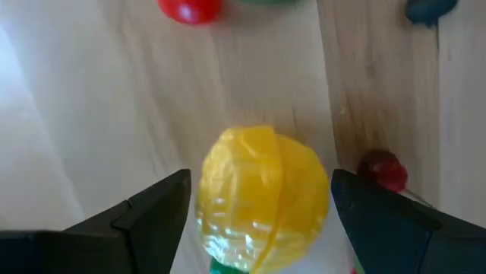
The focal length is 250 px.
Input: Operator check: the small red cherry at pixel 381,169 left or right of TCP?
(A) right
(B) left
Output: A
